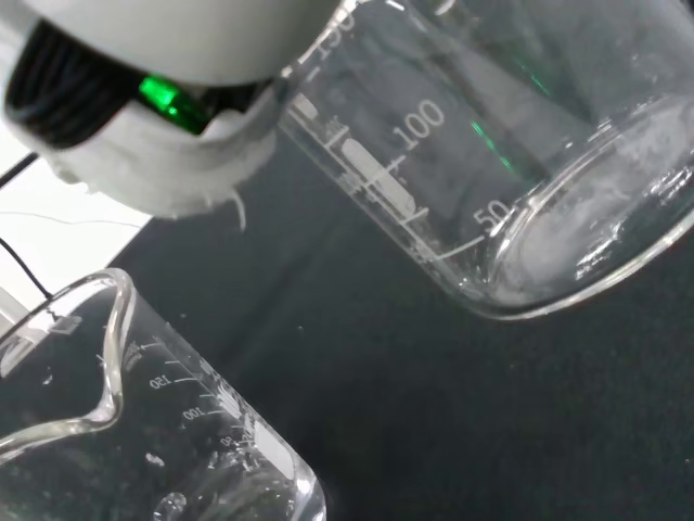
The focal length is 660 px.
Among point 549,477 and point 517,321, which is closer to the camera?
point 549,477

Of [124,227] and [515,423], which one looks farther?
[124,227]

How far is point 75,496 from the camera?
0.510 feet

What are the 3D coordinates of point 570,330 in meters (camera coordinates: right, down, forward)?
(0.071, 0.022, 0.215)

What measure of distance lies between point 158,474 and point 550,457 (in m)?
0.10

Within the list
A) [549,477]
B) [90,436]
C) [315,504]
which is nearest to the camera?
[90,436]

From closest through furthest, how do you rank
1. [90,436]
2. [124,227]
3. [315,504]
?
[90,436]
[315,504]
[124,227]

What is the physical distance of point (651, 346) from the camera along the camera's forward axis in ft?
0.64

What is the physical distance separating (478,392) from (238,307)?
0.17 meters

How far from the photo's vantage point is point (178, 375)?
0.18 meters

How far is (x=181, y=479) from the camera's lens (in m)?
0.17

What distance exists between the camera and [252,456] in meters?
0.19

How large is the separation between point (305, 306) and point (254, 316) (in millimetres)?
34

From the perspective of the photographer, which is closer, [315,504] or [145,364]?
[145,364]

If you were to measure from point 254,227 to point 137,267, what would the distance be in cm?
11.5

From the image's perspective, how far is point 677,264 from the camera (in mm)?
211

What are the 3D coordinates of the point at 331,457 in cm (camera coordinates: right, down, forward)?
(-0.7, 6.8, 23.1)

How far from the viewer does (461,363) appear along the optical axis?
0.23 metres

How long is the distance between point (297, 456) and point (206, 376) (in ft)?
0.16

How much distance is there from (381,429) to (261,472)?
0.166 feet

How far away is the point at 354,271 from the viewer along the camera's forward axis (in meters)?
0.31

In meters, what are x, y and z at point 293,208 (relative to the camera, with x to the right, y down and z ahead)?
(-0.035, -0.032, 0.405)

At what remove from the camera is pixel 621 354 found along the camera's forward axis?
19.8 centimetres
